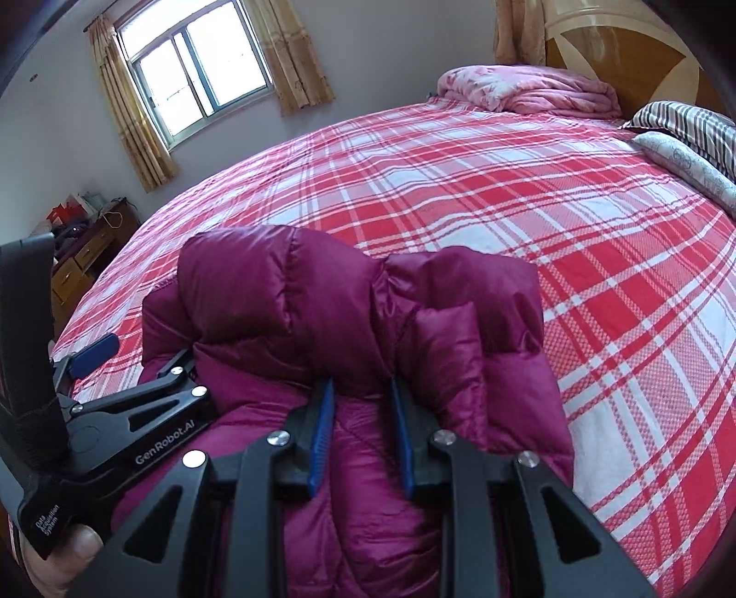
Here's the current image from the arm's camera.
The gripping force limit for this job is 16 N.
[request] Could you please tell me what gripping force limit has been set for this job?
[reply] 16 N.
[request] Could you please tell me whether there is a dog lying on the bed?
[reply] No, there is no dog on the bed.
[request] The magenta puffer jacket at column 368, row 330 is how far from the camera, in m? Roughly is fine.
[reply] 0.11 m or so.
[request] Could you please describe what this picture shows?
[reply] Black grippers are at a shiny purple puffer garment on a bed with a red and white plaid cover, in a bedroom with a curtained window.
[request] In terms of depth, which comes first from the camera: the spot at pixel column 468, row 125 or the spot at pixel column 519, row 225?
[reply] The closer one is the spot at pixel column 519, row 225.
